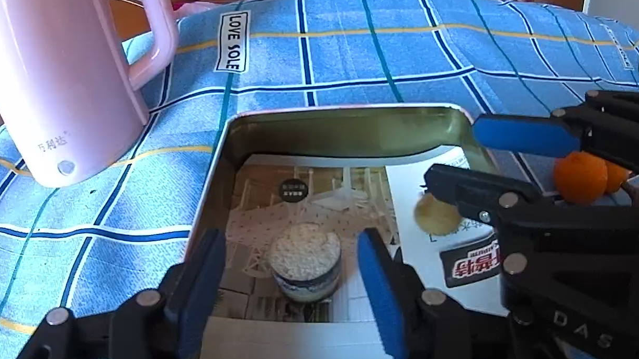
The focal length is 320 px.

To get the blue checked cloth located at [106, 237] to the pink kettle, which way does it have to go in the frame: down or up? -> Up
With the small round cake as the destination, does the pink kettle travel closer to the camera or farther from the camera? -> Closer
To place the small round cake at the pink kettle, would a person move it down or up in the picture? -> Up
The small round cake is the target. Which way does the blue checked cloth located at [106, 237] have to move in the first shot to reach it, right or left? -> Right
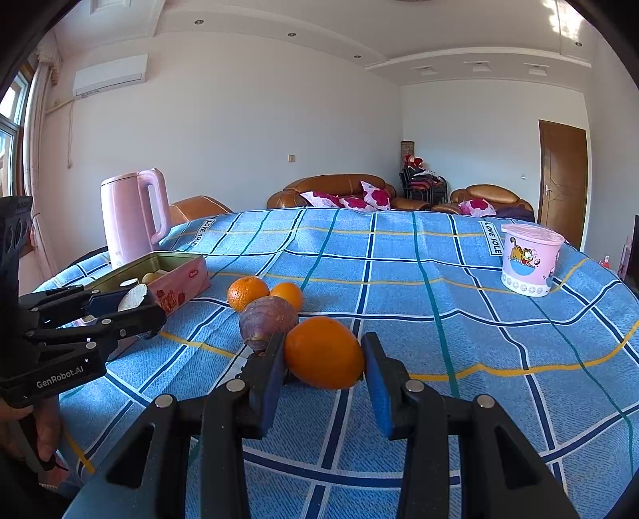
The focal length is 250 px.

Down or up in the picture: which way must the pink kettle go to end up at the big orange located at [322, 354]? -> Down
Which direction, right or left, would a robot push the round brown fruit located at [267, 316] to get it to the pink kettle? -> Left
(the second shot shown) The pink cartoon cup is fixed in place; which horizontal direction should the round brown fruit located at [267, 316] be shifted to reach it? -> Right
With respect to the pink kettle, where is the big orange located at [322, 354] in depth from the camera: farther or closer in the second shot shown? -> Closer
